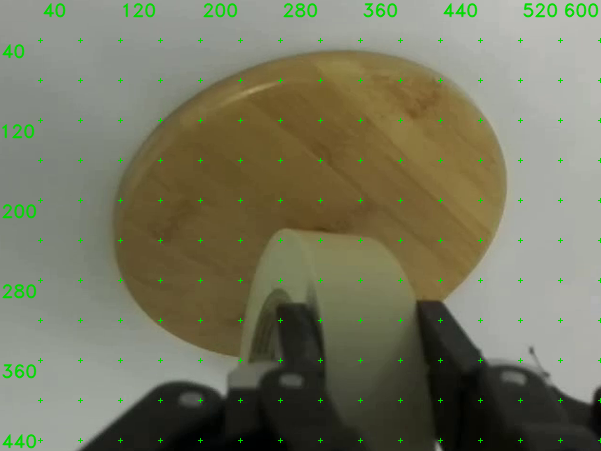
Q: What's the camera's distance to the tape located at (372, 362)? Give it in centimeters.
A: 16.0 cm
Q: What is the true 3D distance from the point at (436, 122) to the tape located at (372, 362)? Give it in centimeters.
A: 11.7 cm
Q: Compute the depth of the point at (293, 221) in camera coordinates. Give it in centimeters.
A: 27.2 cm
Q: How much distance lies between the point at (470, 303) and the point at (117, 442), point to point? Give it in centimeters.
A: 28.7 cm
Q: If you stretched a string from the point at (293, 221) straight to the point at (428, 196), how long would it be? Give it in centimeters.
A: 5.2 cm
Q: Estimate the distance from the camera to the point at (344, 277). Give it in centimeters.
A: 17.6 cm
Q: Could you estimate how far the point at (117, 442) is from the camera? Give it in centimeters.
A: 10.4 cm
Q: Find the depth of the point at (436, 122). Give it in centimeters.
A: 25.1 cm
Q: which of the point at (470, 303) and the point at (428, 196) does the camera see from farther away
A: The point at (470, 303)
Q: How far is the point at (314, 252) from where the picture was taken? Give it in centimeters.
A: 18.5 cm
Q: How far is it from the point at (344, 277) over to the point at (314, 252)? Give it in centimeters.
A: 1.3 cm
